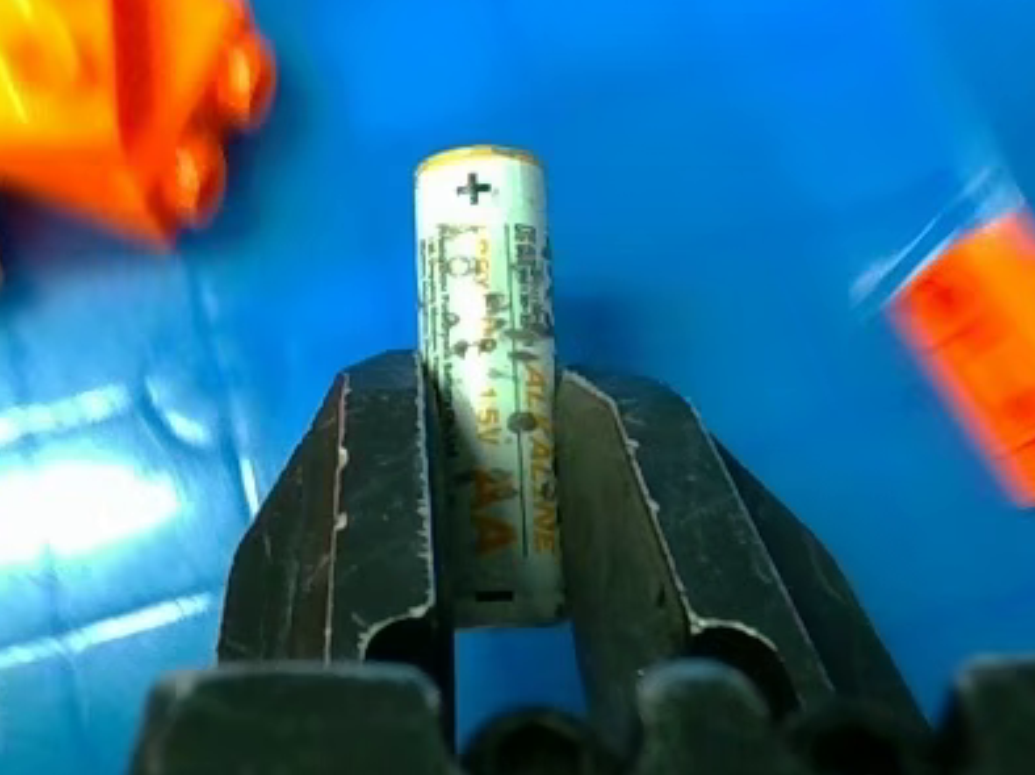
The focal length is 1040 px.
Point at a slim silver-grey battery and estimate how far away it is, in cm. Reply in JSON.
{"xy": [482, 363], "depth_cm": 10.3}
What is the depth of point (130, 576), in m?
0.12
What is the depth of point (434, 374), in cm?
10.6
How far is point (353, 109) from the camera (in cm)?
14.3
